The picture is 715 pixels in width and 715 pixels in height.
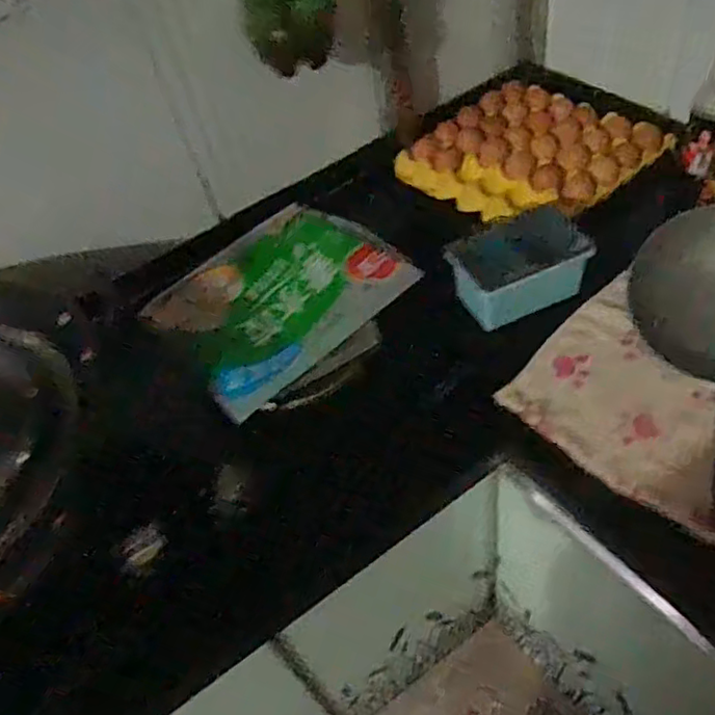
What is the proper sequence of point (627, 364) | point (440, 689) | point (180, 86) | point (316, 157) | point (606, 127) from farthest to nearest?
1. point (440, 689)
2. point (316, 157)
3. point (606, 127)
4. point (180, 86)
5. point (627, 364)

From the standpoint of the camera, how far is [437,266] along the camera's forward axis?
0.795m

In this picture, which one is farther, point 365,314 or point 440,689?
point 440,689

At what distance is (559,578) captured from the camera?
1009 mm

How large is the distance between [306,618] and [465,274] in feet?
1.869

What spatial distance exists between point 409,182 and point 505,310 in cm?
32.3

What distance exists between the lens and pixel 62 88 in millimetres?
748

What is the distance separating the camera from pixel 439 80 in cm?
105.9

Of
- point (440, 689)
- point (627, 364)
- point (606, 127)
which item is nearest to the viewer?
point (627, 364)

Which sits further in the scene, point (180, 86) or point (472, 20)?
point (472, 20)

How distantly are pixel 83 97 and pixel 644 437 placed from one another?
0.740 meters

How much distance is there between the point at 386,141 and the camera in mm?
1046

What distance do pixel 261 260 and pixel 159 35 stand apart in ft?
1.019

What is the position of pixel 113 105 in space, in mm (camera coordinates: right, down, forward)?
(-303, -314, 811)

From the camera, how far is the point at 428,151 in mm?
1005

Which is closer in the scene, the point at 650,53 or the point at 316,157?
the point at 650,53

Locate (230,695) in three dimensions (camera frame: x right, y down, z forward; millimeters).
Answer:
(-218, 579, 1116)

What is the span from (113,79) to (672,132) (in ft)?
2.496

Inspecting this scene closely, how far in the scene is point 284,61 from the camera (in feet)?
2.472

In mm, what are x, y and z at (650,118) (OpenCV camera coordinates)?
(429, -350, 955)

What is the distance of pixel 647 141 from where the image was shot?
92.1cm

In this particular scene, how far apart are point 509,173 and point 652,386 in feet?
1.273

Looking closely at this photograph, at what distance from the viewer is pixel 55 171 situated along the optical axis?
79.3 cm
